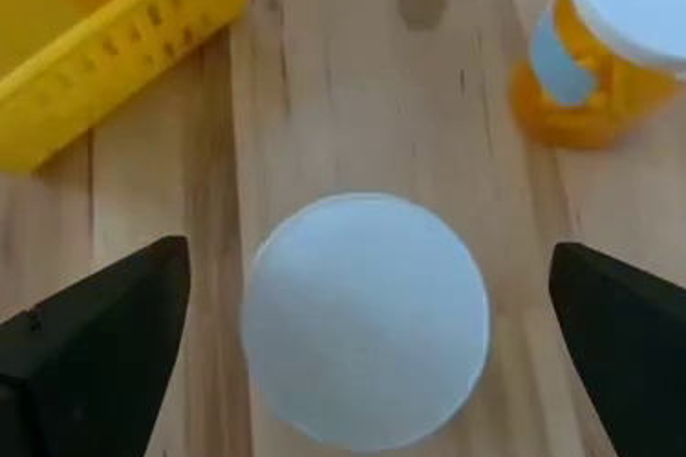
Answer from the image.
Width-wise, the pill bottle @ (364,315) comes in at 4.4 cm.
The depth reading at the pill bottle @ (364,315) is 10.6 cm.
